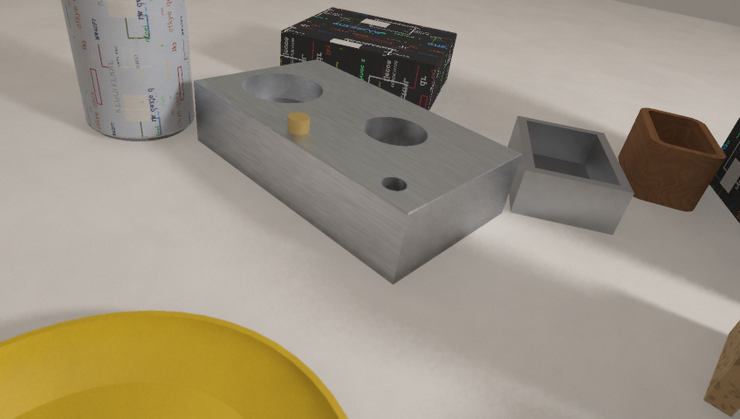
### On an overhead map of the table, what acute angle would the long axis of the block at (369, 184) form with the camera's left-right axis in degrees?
44

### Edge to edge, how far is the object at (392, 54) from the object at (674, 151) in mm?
154

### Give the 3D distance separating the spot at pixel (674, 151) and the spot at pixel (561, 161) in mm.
70

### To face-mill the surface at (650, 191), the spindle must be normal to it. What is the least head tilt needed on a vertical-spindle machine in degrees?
90

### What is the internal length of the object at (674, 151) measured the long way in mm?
64

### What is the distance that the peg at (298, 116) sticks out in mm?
8

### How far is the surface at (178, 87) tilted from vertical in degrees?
0

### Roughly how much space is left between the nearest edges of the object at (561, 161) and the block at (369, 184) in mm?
6

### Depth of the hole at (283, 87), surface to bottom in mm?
17

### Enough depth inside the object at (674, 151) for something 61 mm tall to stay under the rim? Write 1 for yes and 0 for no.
0

